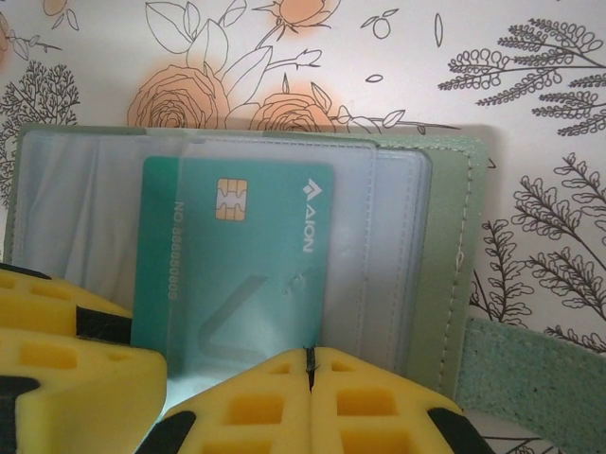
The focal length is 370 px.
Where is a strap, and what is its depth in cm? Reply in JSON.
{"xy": [525, 377], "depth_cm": 8.4}
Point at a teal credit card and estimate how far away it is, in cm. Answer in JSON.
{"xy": [234, 231], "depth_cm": 9.9}
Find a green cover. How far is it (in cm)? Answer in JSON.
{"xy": [459, 158], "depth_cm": 8.9}
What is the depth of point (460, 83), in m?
0.091
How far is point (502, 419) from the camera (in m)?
0.085
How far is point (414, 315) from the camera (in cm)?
8.8
